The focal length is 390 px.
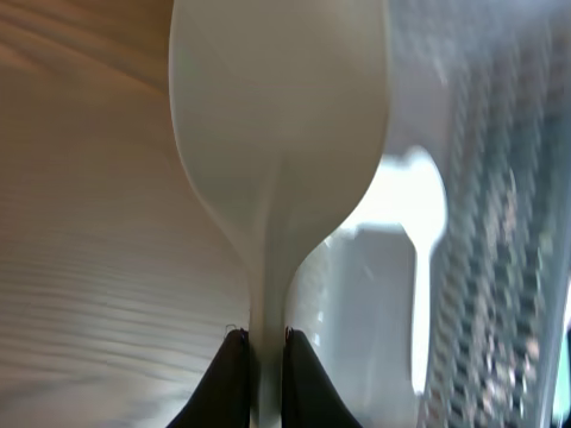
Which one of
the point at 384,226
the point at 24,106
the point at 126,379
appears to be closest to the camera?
the point at 24,106

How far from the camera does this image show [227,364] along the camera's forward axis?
0.242 ft

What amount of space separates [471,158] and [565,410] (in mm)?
209

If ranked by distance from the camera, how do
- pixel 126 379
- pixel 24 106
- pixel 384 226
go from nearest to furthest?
pixel 24 106 → pixel 126 379 → pixel 384 226

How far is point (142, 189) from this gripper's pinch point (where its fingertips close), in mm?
174

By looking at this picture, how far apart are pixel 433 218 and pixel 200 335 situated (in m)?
0.185

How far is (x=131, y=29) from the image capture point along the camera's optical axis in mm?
233

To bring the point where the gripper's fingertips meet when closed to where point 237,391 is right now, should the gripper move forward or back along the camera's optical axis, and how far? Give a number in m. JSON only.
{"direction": "back", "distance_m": 0.029}

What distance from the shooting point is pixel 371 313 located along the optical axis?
280 mm

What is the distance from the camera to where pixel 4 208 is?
8.67 inches

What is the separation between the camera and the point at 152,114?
239mm

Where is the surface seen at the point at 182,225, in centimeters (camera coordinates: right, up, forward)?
(-6.7, -0.7, 24.7)

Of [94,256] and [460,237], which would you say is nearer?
[94,256]

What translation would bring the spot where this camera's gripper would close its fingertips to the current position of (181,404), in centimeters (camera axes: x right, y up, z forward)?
(-6.3, -9.3, 15.7)

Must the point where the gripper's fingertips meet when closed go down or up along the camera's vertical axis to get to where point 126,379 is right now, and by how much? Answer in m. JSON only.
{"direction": "down", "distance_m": 0.074}

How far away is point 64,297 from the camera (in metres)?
0.231

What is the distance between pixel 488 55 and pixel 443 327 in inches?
7.76

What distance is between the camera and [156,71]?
238 millimetres

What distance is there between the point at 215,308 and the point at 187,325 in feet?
0.070

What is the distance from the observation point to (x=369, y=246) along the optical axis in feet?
0.910

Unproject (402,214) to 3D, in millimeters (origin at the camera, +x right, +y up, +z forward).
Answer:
(83, 0, 282)

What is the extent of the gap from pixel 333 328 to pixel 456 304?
0.282 feet

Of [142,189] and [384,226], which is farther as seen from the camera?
[384,226]

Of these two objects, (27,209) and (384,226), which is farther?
(384,226)

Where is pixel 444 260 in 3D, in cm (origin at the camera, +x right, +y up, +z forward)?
(11.3, -3.4, 28.4)

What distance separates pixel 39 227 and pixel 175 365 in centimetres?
12.2

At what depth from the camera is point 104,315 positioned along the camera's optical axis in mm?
237
